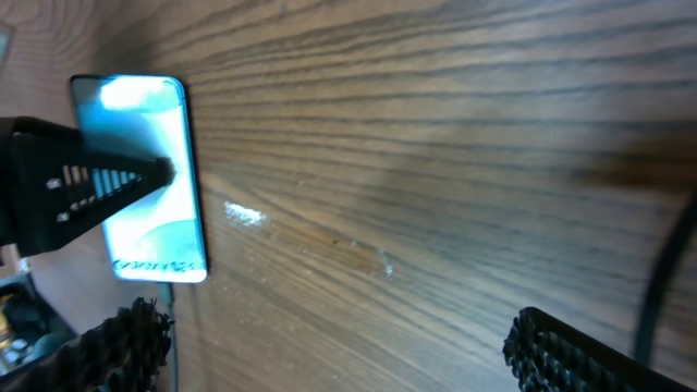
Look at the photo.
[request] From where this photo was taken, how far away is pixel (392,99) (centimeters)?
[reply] About 15.0 cm.
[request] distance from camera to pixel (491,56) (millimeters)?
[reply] Its depth is about 124 mm.
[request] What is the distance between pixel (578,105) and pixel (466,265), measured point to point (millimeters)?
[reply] Estimated: 75 mm.
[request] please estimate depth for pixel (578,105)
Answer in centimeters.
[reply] Close to 11.3 cm.
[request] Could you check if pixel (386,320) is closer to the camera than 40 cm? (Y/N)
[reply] Y.
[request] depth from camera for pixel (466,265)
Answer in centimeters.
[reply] Pixel (466,265) sits about 15.2 cm away.
